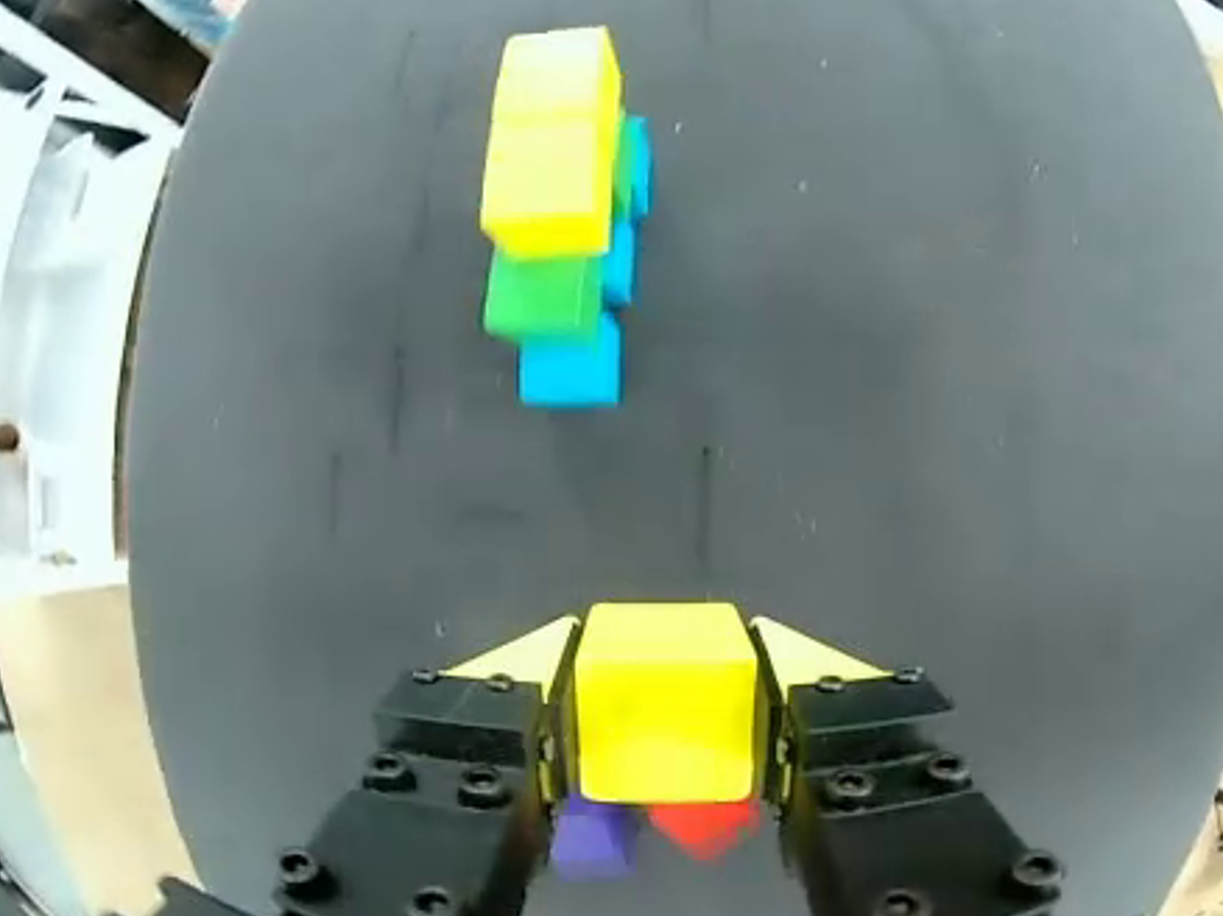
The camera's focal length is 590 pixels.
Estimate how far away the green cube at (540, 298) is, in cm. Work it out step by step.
Real span ≈ 3.4 cm
Opposite edges: (487, 296), (599, 302)
Apparent span = √((599 − 487)² + (302 − 296)²) = 112 px
Distance = focal length × real span / apparent span = 590 × 3.4 / 112 = 17.9 cm
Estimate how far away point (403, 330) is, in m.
0.237
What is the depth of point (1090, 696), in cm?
19.2
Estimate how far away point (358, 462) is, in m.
0.233
